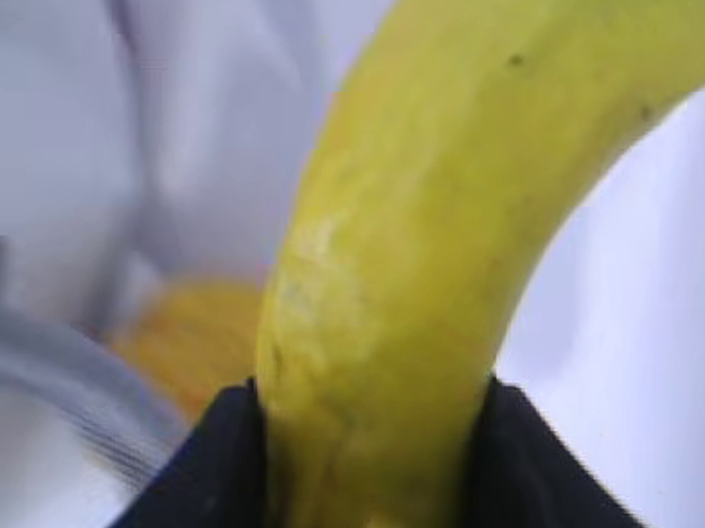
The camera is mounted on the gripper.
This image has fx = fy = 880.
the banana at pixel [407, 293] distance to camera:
9.9 centimetres
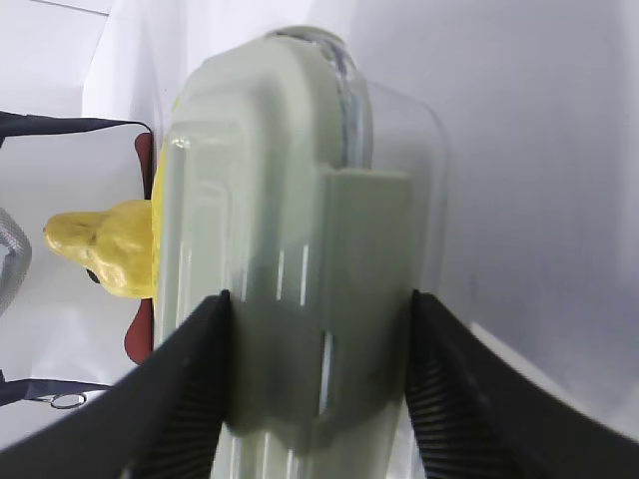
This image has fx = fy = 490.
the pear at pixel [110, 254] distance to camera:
31.4 centimetres
